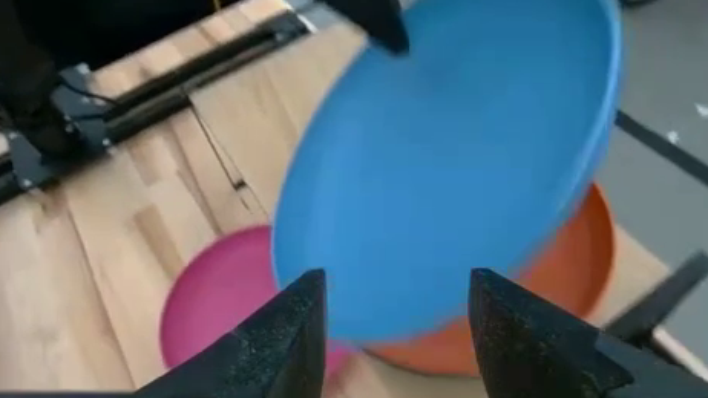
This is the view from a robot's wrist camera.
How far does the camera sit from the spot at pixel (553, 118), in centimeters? Close to 21.4 cm.
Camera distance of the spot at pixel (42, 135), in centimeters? 62.3 cm from the camera.
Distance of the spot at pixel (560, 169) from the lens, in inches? About 7.8 in from the camera.
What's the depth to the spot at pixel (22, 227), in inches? About 24.5 in.
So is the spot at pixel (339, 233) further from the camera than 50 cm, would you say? nope
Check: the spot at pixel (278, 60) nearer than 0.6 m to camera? yep
